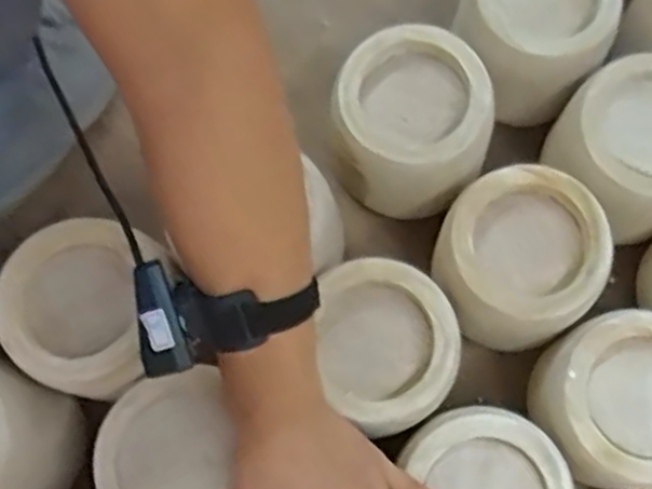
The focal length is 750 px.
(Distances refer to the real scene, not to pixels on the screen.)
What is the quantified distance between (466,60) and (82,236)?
1.061 ft

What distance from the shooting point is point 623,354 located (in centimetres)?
53.6

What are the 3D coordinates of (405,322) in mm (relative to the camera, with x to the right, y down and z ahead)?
(60, 59, 563)

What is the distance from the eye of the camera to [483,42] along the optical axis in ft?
2.08

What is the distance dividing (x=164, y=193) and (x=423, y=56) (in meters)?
0.28

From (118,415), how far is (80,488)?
0.13 metres

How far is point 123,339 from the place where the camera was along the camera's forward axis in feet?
1.83

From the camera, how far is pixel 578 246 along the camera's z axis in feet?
1.85

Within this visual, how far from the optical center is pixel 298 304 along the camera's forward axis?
0.47 meters

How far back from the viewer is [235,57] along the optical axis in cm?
38.8

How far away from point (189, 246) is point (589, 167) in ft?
1.06

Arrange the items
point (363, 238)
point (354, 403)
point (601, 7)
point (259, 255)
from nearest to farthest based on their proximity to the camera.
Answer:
1. point (259, 255)
2. point (354, 403)
3. point (601, 7)
4. point (363, 238)

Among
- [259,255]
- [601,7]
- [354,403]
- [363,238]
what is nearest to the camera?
[259,255]

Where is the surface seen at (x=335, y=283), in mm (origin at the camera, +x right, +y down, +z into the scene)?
(8, 29, 569)

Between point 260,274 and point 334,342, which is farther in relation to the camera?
point 334,342

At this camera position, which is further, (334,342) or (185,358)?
(334,342)

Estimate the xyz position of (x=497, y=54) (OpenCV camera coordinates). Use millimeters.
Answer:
(146, -161, 631)

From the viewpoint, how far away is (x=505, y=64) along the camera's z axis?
2.079 ft

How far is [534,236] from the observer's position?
575 millimetres

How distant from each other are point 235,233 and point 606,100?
33.8 centimetres

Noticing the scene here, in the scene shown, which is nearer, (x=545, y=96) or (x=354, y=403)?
(x=354, y=403)

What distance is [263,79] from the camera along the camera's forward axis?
1.330 ft

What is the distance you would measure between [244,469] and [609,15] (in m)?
0.46
